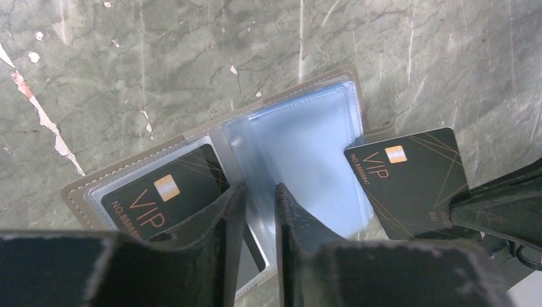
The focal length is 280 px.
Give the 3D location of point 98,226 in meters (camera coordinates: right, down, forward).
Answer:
(-0.082, 0.034, 0.130)

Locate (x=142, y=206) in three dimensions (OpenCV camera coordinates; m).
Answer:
(-0.060, 0.024, 0.128)

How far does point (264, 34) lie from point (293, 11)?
0.02 meters

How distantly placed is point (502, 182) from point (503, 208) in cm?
1.3

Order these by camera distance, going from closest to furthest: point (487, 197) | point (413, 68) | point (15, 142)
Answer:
point (15, 142), point (487, 197), point (413, 68)

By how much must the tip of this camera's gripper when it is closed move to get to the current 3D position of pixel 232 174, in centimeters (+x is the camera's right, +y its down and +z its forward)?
(-1.3, -0.7, -0.7)

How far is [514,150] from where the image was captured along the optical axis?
23.3 cm

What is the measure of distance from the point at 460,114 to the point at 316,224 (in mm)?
174

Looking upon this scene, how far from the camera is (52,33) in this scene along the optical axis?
0.361ft

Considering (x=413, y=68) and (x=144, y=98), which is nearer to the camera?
(x=144, y=98)

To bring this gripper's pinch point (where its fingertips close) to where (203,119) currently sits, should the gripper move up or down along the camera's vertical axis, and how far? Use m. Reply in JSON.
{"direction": "up", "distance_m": 0.035}

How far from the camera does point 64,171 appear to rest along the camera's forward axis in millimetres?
123

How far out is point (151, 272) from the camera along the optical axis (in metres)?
0.05

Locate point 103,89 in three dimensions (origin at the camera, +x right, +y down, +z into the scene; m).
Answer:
(-0.073, -0.029, 0.121)

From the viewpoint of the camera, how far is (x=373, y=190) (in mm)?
169

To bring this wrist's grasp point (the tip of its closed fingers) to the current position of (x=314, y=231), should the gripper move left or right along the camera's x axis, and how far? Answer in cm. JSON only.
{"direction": "right", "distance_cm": 1.9}

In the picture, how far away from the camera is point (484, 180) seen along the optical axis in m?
0.23

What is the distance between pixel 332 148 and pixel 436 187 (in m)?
0.06

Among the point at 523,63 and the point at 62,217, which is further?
the point at 523,63

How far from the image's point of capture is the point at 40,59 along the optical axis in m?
0.11

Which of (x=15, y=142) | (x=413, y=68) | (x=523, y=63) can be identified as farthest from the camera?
(x=523, y=63)

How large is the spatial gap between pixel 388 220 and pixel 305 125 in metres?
0.09

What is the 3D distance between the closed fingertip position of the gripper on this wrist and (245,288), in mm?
67

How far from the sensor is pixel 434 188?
151 mm

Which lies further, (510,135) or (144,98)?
(510,135)

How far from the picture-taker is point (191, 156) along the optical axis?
134 mm

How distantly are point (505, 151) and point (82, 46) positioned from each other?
302 millimetres
